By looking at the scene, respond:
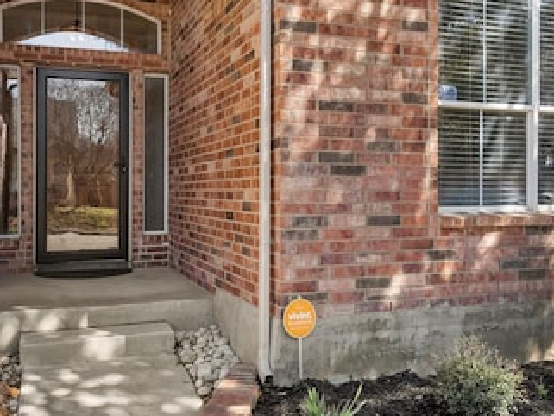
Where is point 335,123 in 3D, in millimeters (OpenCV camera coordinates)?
(406, -582, 4226)

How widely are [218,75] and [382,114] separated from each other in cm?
168

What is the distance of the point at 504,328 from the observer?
4.75m

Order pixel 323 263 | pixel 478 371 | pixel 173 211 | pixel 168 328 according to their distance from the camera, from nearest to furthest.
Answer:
pixel 478 371
pixel 323 263
pixel 168 328
pixel 173 211

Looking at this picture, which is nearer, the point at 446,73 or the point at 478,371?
the point at 478,371

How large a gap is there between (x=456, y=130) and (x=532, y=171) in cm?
79

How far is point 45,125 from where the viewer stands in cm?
707

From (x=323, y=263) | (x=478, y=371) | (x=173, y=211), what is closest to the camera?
(x=478, y=371)

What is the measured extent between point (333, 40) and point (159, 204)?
12.3 ft

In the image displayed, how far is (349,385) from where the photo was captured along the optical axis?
13.8 ft

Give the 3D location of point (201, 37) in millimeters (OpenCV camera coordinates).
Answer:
(-718, -1630, 5897)

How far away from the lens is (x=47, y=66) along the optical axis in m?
6.99

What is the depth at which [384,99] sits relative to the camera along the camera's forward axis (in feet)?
14.2

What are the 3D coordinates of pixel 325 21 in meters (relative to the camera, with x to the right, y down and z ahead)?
(0.33, -1.28, 4.19)

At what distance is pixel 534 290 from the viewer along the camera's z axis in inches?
191

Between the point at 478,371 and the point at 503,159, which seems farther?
the point at 503,159

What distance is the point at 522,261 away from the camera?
4798mm

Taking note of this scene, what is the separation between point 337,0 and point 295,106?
32.0 inches

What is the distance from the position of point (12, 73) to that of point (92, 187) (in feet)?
4.92

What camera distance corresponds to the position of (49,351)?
4641mm

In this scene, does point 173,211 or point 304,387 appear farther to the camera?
point 173,211

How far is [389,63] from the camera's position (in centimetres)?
434

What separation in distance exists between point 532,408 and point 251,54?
3.03 meters
